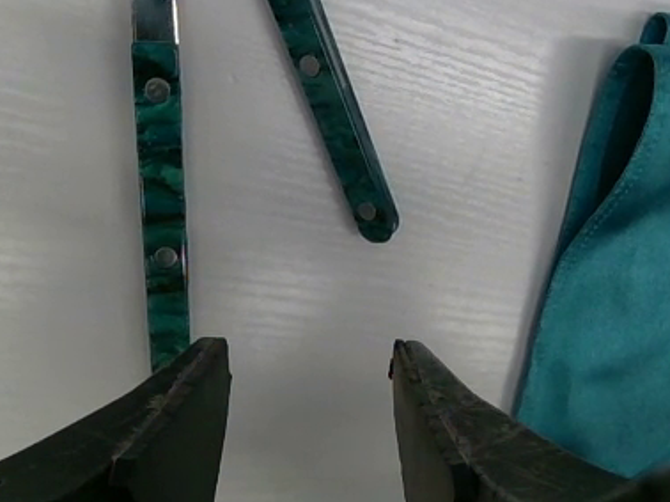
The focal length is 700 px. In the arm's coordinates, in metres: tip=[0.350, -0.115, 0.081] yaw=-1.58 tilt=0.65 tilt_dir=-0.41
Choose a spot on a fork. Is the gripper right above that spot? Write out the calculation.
Fork: pixel (156, 142)
Where the gripper would land: (252, 264)
Error right in the image ≈ -0.026 m
Error up in the image ≈ 0.039 m
Image right, in the arm's axes = (cos(yaw), sin(yaw)) = (cos(-1.58), sin(-1.58)) = (-0.009, -1.000)
Image up, in the arm's axes = (-sin(yaw), cos(yaw)) = (1.000, -0.009)
Move = error right × image right + error up × image up = -0.026 × (-0.009, -1.000) + 0.039 × (1.000, -0.009) = (0.039, 0.026) m
New position = tip + move = (0.350, -0.115) + (0.039, 0.026) = (0.389, -0.089) m
Distance to move = √(0.039² + 0.026²) = 0.047 m
Lined up (within 0.02 m)? 0.047 ≥ 0.02, so no
